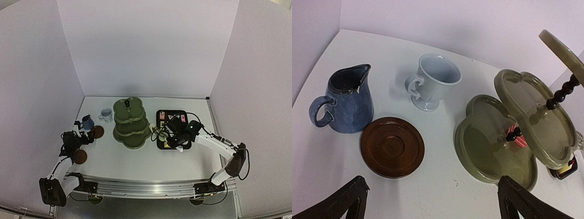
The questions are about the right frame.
Can you tell me the distance from the gripper's fingers to the brown saucer @ (392, 146)? Round it. Don't use digits.
Answer:
seven inches
The dark blue mug @ (346, 102), relative to the gripper: left side or right side?
Answer:
left
How far left/right, up/down and in/out from the fingertips is the pale mug @ (434, 82)? Round it. Don't use digits.
Answer:
right by zero inches, then up by one inch, then forward by seven inches
gripper pushed 2 inches where it points... still short of the dark blue mug @ (346, 102)? Reply YES or NO.
Answer:
YES
